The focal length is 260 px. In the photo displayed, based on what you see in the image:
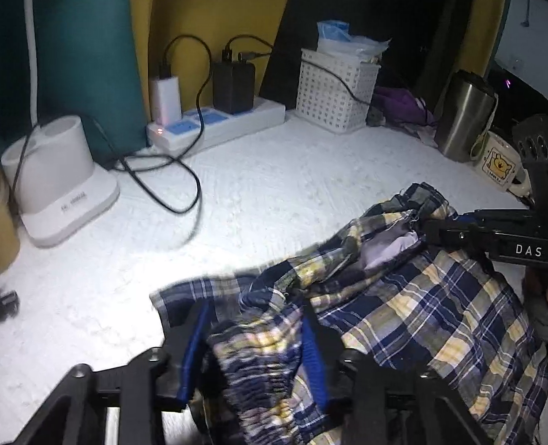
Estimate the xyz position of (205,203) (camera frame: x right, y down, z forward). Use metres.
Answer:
(-0.059, -0.017, 0.216)

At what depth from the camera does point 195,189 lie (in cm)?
22.8

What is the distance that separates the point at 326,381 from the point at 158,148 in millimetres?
282

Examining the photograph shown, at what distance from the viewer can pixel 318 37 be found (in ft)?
0.93

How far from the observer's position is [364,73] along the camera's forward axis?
0.31 m

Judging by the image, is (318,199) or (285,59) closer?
(318,199)

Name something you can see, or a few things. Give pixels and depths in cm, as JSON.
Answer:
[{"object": "power strip", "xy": [218, 124], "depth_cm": 28.4}, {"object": "white textured tabletop", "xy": [256, 197], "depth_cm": 23.0}]

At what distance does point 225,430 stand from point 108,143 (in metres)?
0.28

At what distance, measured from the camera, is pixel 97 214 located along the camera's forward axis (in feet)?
0.61

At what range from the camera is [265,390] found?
0.285 feet

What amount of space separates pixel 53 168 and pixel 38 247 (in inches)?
2.80

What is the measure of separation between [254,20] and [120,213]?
28.5cm

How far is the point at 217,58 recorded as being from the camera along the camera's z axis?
0.893 ft

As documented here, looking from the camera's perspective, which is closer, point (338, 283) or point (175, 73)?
point (338, 283)

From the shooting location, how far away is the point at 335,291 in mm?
141

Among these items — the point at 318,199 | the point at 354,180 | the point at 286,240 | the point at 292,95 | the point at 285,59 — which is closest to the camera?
the point at 286,240

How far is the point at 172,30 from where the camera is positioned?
218mm

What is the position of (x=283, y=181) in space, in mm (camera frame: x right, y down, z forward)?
(9, -41, 255)
